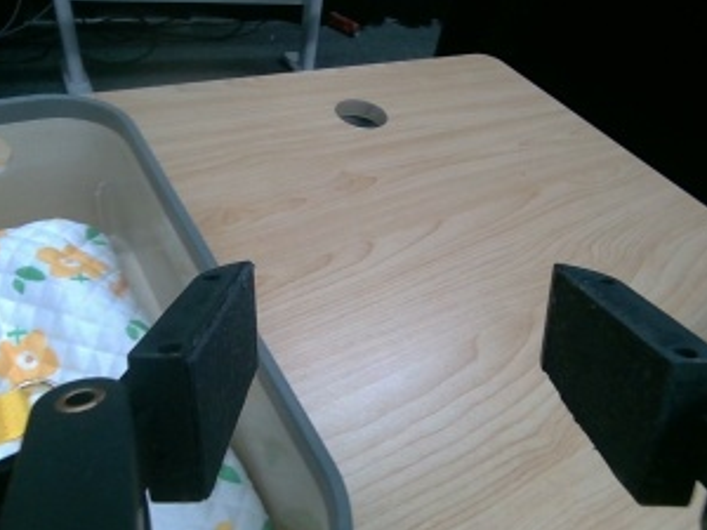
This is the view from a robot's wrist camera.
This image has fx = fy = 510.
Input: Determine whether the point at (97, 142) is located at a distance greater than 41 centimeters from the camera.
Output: No
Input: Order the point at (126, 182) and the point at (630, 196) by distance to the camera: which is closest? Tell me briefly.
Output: The point at (126, 182).
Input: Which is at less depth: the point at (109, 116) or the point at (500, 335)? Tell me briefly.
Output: Should be the point at (109, 116).
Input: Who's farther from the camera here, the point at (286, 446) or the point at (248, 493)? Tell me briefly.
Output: The farther one is the point at (248, 493).
